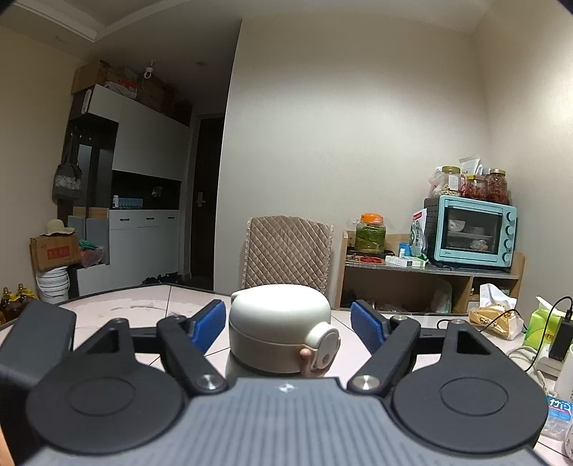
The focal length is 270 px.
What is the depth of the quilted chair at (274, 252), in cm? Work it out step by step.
Physical span ≈ 43.0 cm
Opposite edges: (244, 250), (330, 257)
Span in the image = √((330 − 244)² + (257 − 250)²) = 86 px
Distance from the camera = focal length × physical span ÷ span in the image = 270 × 43.0 ÷ 86 = 135.0 cm
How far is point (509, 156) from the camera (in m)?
0.971
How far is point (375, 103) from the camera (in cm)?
129.2
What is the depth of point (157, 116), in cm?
239.6
